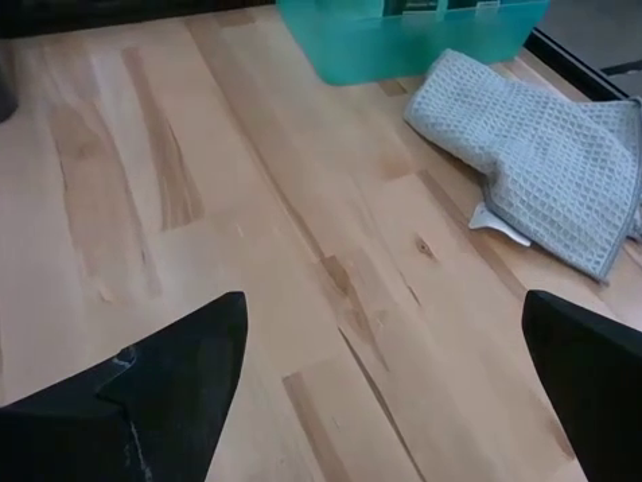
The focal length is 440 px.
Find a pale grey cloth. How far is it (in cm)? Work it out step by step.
Pixel: (555, 148)
Opposite edges: (431, 71), (641, 205)
Apparent span = sqrt((641 - 431)^2 + (205 - 71)^2) = 249 px
Real span: about 21.2 cm
Depth = focal length * real span / apparent span = 440 * 21.2 / 249 = 37.5 cm
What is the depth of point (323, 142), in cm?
37.4
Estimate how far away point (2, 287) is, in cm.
26.2
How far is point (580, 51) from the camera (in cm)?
240.0
